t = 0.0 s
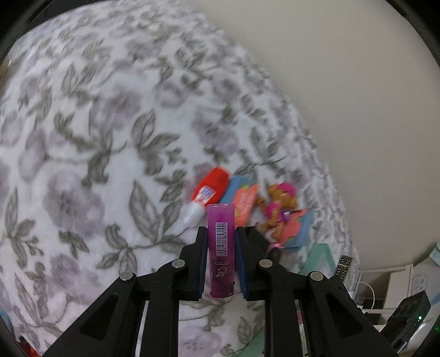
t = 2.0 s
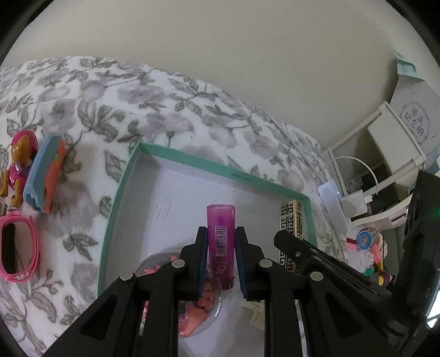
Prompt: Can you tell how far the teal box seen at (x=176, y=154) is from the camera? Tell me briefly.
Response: The teal box seen at (x=176, y=154) sits about 6.1 inches away.

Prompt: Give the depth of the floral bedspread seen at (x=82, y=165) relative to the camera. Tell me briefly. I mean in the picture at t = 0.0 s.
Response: That's 5.0 inches.

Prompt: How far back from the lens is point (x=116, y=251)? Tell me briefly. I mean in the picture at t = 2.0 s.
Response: Looks like 4.5 inches.

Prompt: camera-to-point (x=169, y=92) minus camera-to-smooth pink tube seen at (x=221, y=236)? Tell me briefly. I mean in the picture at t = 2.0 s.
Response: 4.4 inches, approximately.

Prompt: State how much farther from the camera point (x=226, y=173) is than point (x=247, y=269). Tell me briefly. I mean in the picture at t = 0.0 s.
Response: My estimate is 4.6 inches.

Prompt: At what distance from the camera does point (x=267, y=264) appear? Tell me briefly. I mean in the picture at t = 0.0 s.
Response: 2.9 inches or so.

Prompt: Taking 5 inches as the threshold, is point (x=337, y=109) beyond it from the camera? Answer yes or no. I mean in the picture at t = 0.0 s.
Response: yes

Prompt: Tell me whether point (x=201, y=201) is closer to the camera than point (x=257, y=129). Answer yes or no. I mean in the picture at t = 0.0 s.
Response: yes

